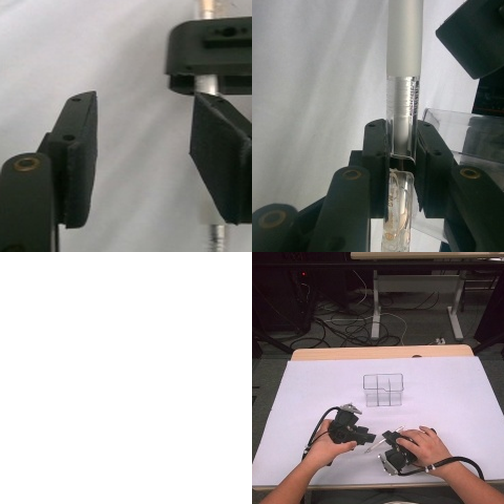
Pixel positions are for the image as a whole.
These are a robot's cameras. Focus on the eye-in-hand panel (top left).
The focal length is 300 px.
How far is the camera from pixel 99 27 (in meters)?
0.19

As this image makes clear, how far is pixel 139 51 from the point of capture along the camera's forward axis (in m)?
0.20

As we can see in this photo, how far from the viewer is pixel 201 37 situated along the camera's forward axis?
128 millimetres

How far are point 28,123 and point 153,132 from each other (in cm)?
7.3

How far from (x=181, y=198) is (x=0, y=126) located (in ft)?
0.35

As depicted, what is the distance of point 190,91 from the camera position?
0.478ft

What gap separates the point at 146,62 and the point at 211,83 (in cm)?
7.0

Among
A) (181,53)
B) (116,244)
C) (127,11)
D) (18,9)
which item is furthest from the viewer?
(127,11)

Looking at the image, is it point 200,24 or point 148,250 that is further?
point 148,250

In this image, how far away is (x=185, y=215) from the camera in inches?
6.82

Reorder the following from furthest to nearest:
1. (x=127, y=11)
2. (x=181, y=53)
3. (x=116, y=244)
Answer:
1. (x=127, y=11)
2. (x=116, y=244)
3. (x=181, y=53)

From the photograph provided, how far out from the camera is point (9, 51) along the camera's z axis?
169 millimetres

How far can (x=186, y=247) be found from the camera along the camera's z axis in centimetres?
16.8

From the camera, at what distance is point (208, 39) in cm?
12.3

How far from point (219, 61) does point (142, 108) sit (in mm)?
70

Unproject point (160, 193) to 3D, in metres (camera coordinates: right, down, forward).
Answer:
(0.020, 0.038, 0.172)

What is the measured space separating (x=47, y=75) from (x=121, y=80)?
45 mm

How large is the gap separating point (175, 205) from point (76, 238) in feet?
0.19

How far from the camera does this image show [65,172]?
0.247 feet

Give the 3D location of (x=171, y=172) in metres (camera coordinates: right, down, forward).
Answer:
(0.027, 0.028, 0.178)

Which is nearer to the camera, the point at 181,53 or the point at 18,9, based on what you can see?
the point at 181,53

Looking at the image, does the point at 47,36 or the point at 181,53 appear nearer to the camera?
the point at 181,53

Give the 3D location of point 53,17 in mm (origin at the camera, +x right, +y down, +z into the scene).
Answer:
(-45, -68, 183)
